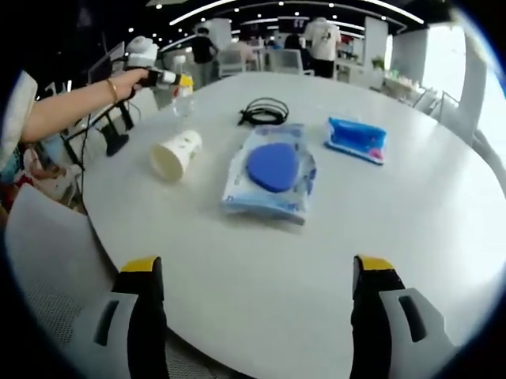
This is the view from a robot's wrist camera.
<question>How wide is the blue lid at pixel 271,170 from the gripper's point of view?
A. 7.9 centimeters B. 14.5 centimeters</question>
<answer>A</answer>
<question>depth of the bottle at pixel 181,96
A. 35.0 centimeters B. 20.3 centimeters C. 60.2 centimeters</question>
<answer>A</answer>
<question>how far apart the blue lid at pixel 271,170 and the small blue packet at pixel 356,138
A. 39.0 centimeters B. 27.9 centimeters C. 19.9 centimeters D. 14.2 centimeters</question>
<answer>C</answer>
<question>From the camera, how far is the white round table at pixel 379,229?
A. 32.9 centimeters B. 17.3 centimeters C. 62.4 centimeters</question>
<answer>B</answer>
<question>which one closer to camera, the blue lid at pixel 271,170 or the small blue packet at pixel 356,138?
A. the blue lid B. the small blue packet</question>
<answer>A</answer>
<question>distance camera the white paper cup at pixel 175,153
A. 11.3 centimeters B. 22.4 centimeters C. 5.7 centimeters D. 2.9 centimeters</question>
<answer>B</answer>
